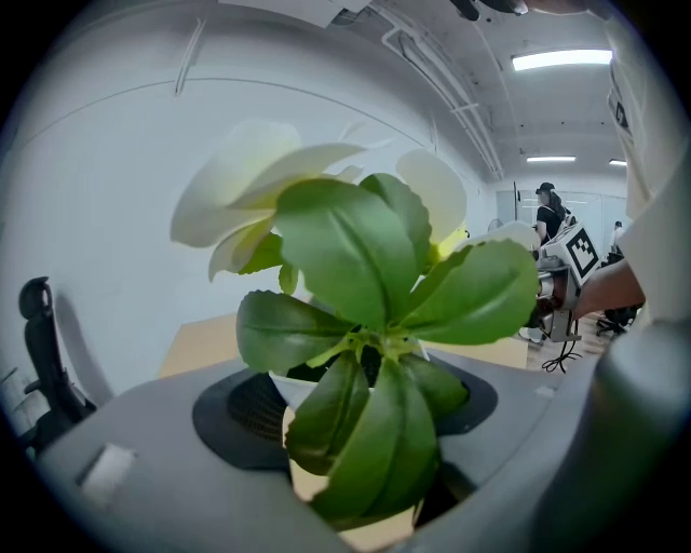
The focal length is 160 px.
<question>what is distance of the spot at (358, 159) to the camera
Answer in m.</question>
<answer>approximately 1.037 meters</answer>
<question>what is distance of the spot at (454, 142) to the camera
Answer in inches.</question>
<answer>approximately 78.5 inches</answer>
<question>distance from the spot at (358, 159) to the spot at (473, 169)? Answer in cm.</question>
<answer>approximately 344.4 centimeters</answer>
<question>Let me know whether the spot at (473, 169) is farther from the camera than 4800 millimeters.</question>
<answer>no</answer>
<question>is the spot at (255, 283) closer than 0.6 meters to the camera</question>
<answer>no</answer>
